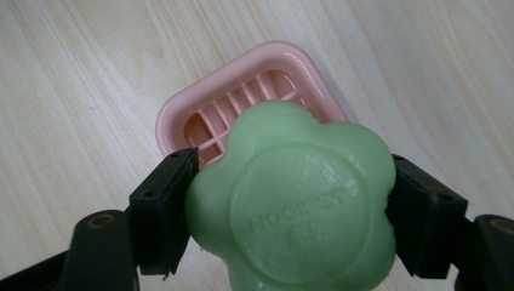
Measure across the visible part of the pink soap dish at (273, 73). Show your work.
Physical span ≈ 8.2 cm
Edge pixels: (157, 130), (320, 76)
Apparent span = √((320 − 157)² + (130 − 76)²) = 172 px
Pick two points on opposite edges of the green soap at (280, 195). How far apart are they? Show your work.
Physical span ≈ 5.7 cm
Edge pixels: (187, 195), (387, 195)
Apparent span = 387 − 187 = 200 px
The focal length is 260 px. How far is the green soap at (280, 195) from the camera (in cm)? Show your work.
Distance from the camera = focal length × physical span / apparent span = 260 × 5.7 / 200 = 7.4 cm
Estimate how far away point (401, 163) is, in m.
0.083
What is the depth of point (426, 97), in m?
0.150
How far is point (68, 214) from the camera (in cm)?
16.6
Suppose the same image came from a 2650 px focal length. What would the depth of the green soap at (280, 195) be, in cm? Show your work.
Distance from the camera = focal length × physical span / apparent span = 2650 × 5.7 / 200 = 75.5 cm
